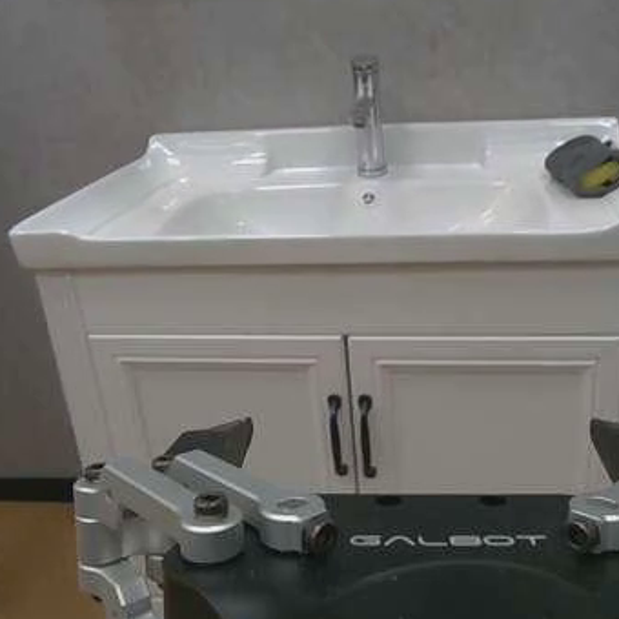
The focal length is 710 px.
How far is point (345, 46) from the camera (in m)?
1.17
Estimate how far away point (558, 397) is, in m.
0.86
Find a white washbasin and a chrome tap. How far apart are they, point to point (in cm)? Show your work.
White washbasin: pixel (466, 192), depth ≈ 111.5 cm
Chrome tap: pixel (366, 68), depth ≈ 108.7 cm
Gap across the image ≈ 24.3 cm
Depth gap = 111.5 - 108.7 = 2.8 cm
Straight-line distance = sqrt(gap across the image^2 + depth gap^2) = sqrt(24.3^2 + 2.8^2) = 24.5 cm
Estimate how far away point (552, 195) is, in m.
1.02
